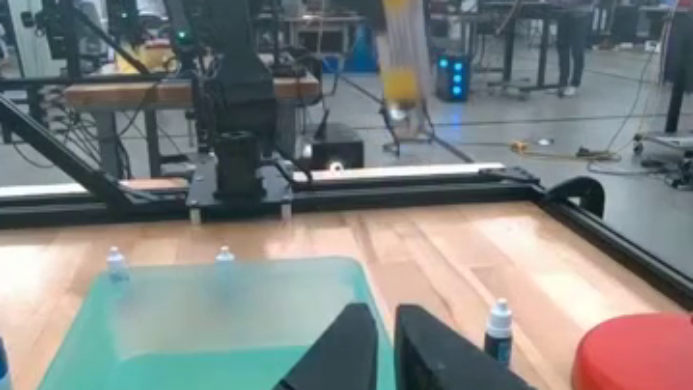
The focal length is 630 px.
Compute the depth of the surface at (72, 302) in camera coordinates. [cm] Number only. 53.7
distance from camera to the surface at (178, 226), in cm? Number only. 72.4
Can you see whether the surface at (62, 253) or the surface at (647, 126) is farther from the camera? surface at (647, 126)
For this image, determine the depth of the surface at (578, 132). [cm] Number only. 434.6
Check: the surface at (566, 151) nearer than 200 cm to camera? no
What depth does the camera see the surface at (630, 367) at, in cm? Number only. 39.4
